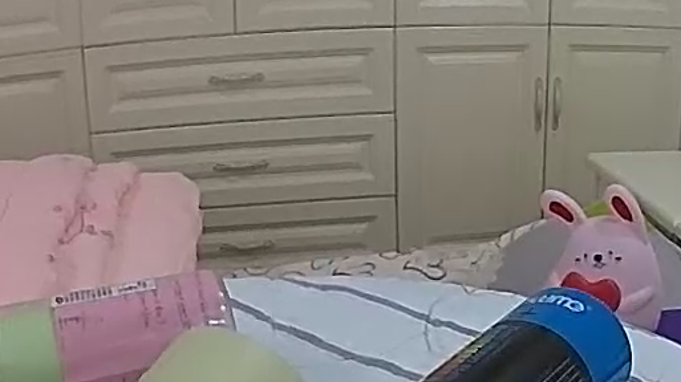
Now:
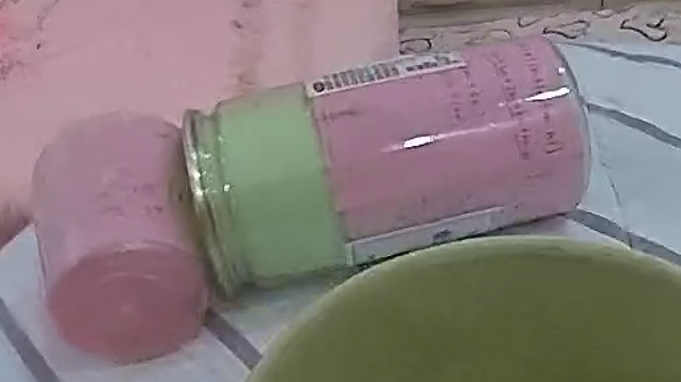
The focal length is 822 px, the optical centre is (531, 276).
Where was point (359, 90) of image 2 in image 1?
[84, 304]
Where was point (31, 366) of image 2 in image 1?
out of view
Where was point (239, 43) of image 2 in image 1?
[51, 275]
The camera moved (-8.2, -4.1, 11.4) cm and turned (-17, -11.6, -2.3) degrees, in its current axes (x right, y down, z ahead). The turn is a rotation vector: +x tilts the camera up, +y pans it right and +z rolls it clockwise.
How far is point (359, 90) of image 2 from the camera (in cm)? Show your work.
Match in image 1: (84, 304)
Lens distortion: too large to triangulate
Depth ~ 26.3 cm
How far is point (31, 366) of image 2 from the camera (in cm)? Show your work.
Match in image 1: out of view, so can't triangulate
Depth ~ 25.5 cm
